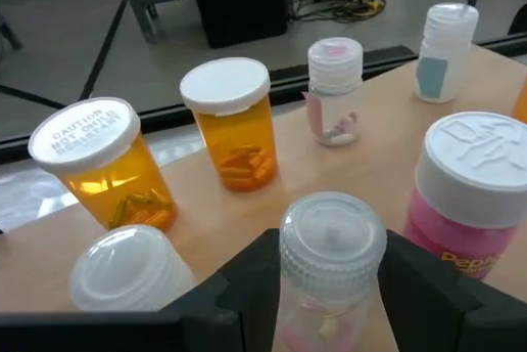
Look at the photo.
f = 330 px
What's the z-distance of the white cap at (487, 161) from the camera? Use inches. 3.8in
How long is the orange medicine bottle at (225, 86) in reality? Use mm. 76mm
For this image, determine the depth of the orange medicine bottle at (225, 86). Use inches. 6.3in
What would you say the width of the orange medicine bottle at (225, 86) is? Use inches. 1.5in
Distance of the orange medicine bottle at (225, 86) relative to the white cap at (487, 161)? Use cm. 11.9cm
